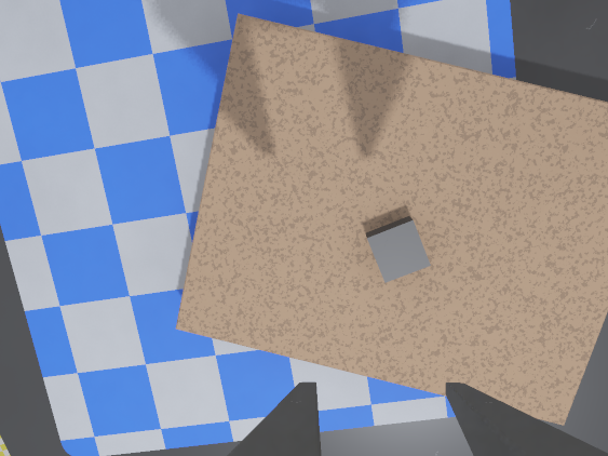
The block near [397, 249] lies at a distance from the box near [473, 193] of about 4.7 centimetres.
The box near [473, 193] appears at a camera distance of 25.2 centimetres.
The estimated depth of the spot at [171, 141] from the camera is 28.5 centimetres.
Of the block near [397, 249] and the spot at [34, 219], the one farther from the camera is the spot at [34, 219].
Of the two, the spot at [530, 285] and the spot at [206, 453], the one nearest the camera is the spot at [530, 285].
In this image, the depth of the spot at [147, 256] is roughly 29.9 centimetres.
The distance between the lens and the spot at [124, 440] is 32.5 centimetres.
